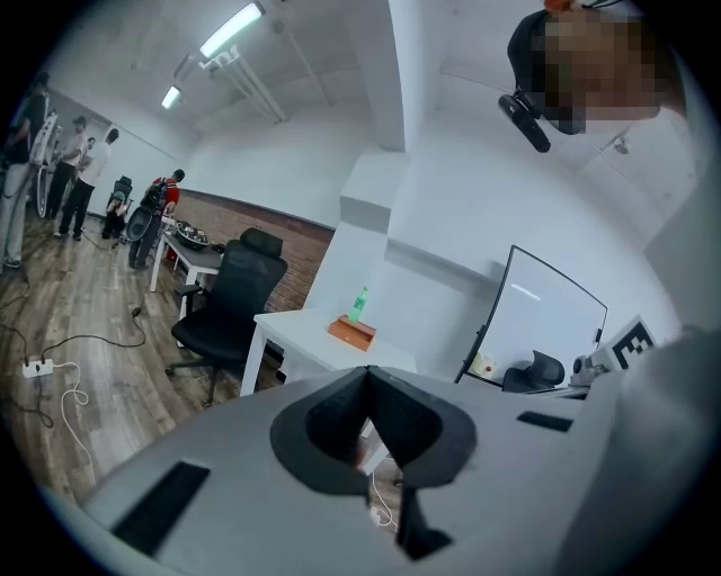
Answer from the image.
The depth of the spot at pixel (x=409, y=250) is 1.321 metres.
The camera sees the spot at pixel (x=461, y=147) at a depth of 1.139 metres.
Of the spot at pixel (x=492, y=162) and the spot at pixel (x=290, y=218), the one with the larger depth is the spot at pixel (x=290, y=218).
